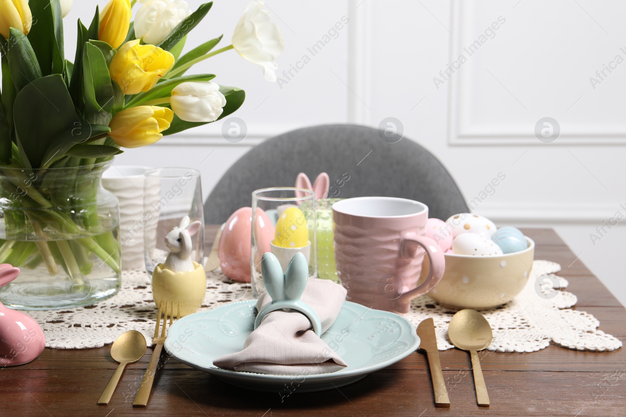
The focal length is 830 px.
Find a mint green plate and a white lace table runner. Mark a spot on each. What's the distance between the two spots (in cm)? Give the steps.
Mint green plate: pixel (345, 337), depth ≈ 73.2 cm
White lace table runner: pixel (506, 322), depth ≈ 79.5 cm
Offset across the image ≈ 15.7 cm
Depth offset = 79.5 - 73.2 = 6.3 cm
Distance = √(offset across the image² + depth offset²) = √(15.7² + 6.3²) = 16.9 cm
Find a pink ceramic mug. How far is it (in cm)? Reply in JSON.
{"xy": [384, 251], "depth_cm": 79.5}
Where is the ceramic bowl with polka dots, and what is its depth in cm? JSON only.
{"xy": [482, 279], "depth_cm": 80.2}
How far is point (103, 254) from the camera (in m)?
0.831
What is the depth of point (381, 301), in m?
0.809
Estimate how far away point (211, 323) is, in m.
0.745
